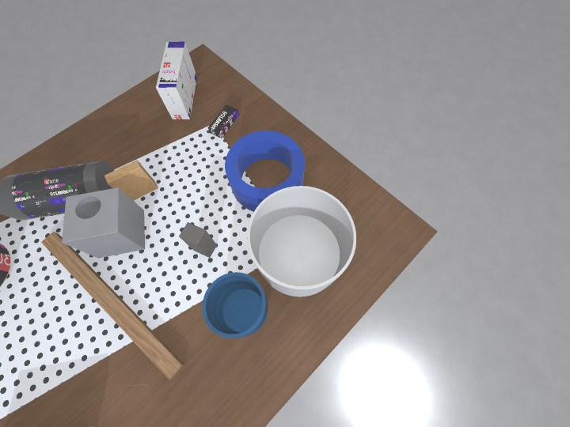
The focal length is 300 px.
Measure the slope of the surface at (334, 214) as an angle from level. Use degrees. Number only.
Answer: 88
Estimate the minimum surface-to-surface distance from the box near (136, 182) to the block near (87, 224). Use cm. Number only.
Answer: 1.6
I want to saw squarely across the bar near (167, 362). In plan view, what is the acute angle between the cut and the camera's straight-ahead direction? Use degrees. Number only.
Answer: 39
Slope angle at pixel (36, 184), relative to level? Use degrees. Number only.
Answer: 9
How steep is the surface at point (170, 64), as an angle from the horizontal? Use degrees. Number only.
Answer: 0
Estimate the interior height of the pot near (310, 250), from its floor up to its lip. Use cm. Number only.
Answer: 7.3
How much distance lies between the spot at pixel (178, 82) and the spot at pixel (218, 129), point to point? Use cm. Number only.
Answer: 8.5
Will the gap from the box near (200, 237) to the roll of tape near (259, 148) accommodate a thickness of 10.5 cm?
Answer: No.
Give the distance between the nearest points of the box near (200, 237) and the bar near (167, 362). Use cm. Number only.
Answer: 10.1
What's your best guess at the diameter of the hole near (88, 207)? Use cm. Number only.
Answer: 2.9
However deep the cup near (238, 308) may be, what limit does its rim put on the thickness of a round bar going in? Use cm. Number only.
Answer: 5.7
